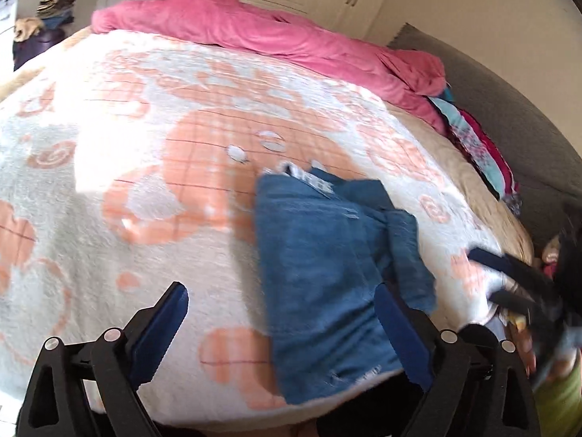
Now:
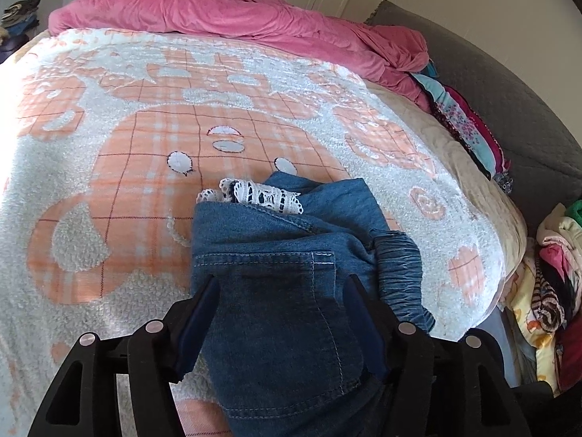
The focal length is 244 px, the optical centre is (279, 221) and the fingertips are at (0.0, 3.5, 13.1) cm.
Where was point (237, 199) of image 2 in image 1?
[292, 175]
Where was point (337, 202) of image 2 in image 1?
[359, 193]
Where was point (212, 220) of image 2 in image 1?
[274, 185]
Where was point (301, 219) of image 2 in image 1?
[335, 197]
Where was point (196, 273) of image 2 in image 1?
[263, 220]
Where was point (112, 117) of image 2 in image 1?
[175, 112]
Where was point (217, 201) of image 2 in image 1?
[278, 174]
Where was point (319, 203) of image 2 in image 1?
[345, 192]
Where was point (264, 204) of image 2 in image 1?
[309, 183]
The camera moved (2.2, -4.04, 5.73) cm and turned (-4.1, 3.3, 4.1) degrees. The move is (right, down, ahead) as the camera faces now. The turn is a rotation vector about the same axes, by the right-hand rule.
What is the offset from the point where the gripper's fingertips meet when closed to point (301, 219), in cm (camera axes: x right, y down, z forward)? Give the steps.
Same point in image 1: (335, 197)
Lens distortion: small
Corrected for the turn = (335, 197) rotated by (4.1, -3.3, -4.1) degrees = (318, 176)
Shift in y = 176 - 219 = -43 px
Pixels from centre = 176 - 221 = -45 px
Depth = (focal length · move down - pixels from centre · move ahead) / shift = (244 · (-4.04) - (-45) · 5.73) / (-43) = (-985.76 - (-257.85)) / (-43) = -727.91 / (-43) = 16.9 cm
Right of the camera = (x - centre x) · depth / focal length = (301 - 279) · 16.9 / 244 = 1.5 cm
Down from the camera = (y - centre y) · depth / focal length = (219 - 221) · 16.9 / 244 = -0.1 cm
Offset = (right, down, depth) - fingertips = (1.5, -0.1, 16.9) - (0.0, 3.5, 13.1) = (1.5, -3.6, 3.8) cm
If I closed now, would that point be between the fingertips? no
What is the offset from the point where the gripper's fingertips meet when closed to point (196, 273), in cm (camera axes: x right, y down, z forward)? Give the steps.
Same point in image 1: (263, 220)
Lens distortion: small
Corrected for the turn = (263, 220) rotated by (4.1, -3.3, -4.1) degrees = (248, 204)
Shift in y = 204 - 273 = -69 px
Pixels from centre = 204 - 221 = -17 px
Depth = (focal length · move down - pixels from centre · move ahead) / shift = (244 · (-4.04) - (-17) · 5.73) / (-69) = (-985.76 - (-97.41)) / (-69) = -888.35 / (-69) = 12.9 cm
Right of the camera ≈ -4.6 cm
Down from the camera ≈ 2.9 cm
Offset = (right, down, depth) - fingertips = (-4.6, 2.9, 12.9) - (0.0, 3.5, 13.1) = (-4.6, -0.6, -0.2) cm
If I closed now, would that point be between the fingertips? maybe
